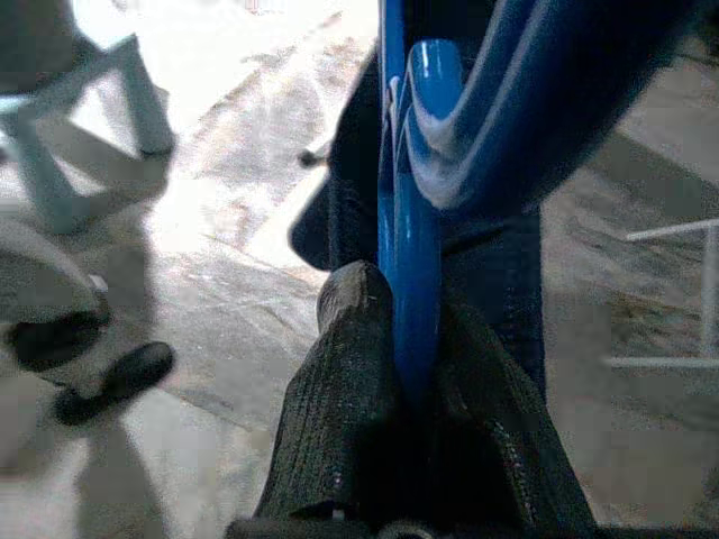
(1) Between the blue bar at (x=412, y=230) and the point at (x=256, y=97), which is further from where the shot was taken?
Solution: point at (x=256, y=97)
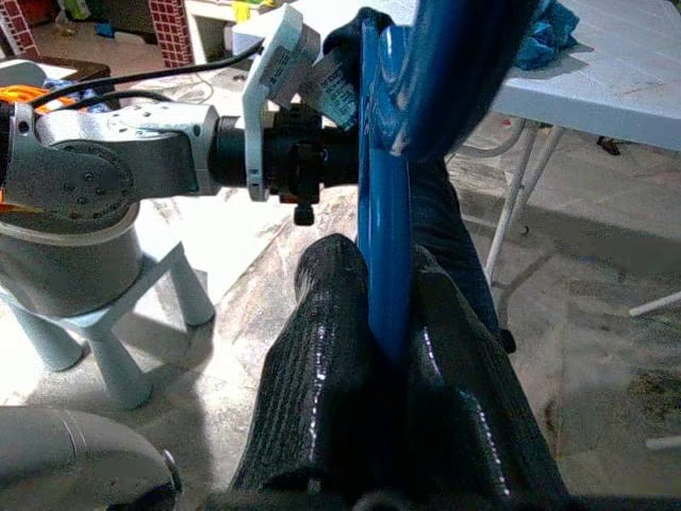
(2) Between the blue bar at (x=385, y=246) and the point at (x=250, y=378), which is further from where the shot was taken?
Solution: point at (x=250, y=378)
